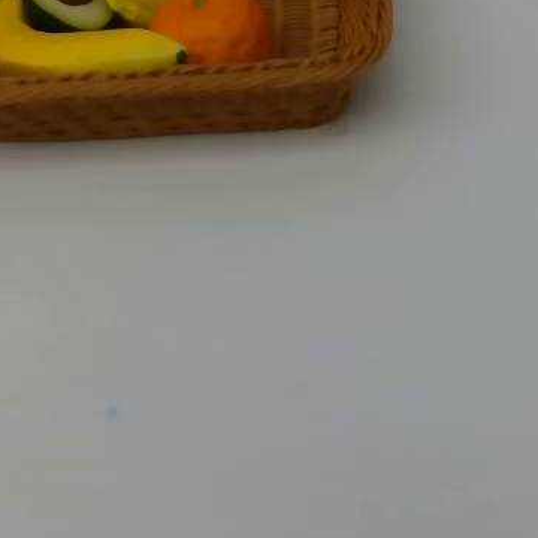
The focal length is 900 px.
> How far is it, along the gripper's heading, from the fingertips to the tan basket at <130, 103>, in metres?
0.413
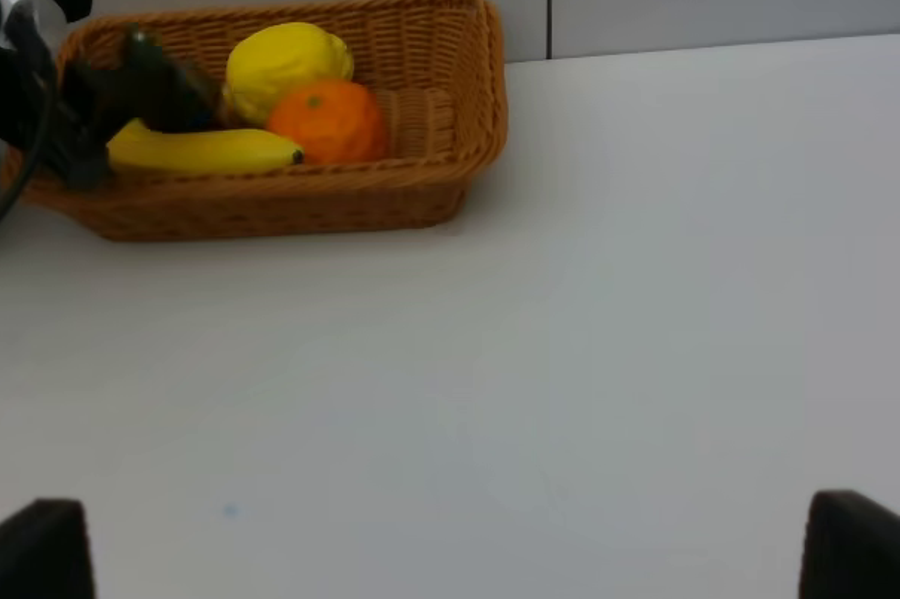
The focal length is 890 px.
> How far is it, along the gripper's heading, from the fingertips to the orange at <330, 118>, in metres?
0.435
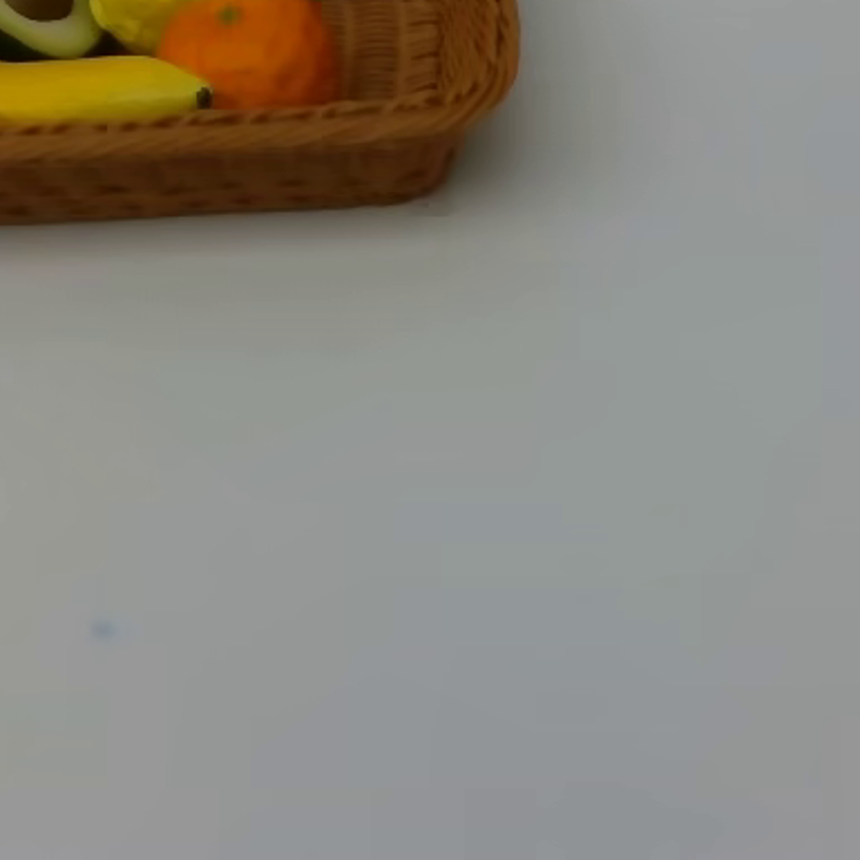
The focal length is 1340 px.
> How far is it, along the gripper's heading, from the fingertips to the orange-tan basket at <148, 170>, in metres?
0.413
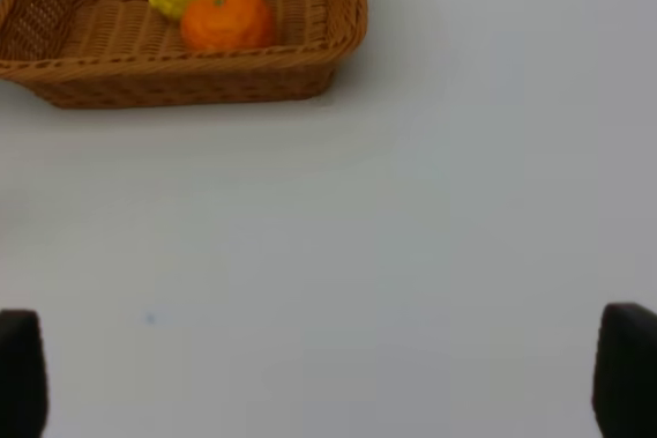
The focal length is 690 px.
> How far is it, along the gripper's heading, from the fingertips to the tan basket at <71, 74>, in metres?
0.399
